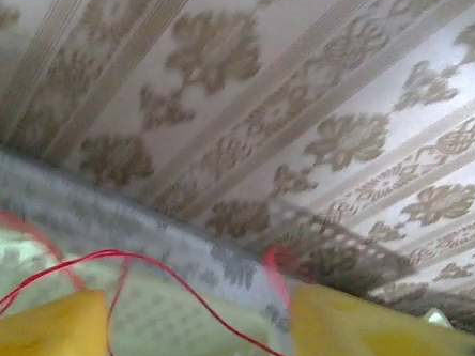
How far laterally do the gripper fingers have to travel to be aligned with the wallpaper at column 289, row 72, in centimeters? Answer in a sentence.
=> The lateral shift required before the jaws line up with the wallpaper at column 289, row 72 is 6.6 centimeters right.
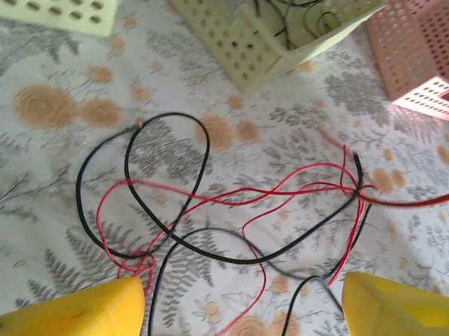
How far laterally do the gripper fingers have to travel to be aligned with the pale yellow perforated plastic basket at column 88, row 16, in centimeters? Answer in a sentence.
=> The lateral shift required before the jaws line up with the pale yellow perforated plastic basket at column 88, row 16 is 13.0 centimeters left.
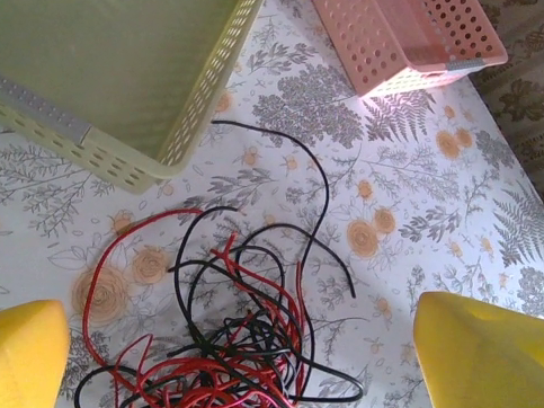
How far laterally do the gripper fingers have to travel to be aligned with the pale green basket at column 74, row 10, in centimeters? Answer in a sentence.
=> The lateral shift required before the jaws line up with the pale green basket at column 74, row 10 is 14.4 centimeters left.
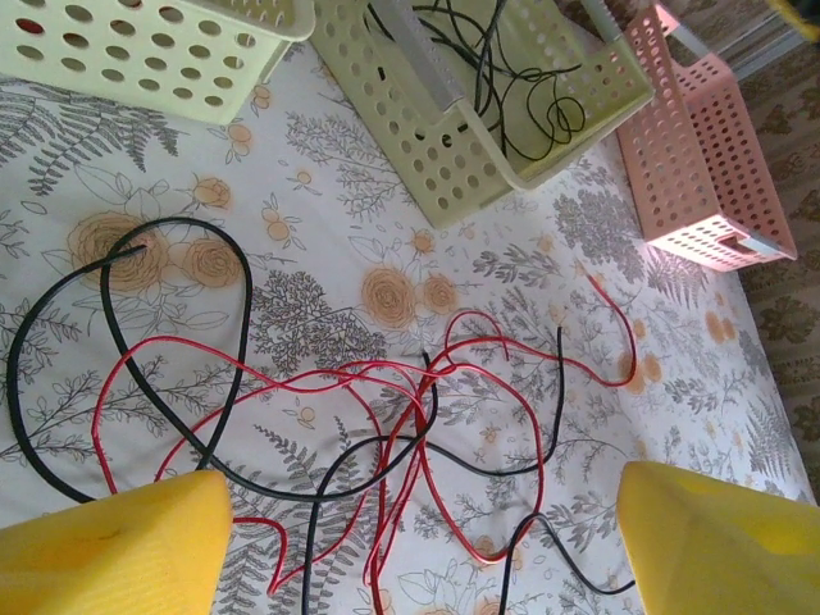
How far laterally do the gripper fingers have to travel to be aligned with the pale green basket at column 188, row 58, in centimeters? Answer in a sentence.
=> The lateral shift required before the jaws line up with the pale green basket at column 188, row 58 is 10.3 centimeters left.
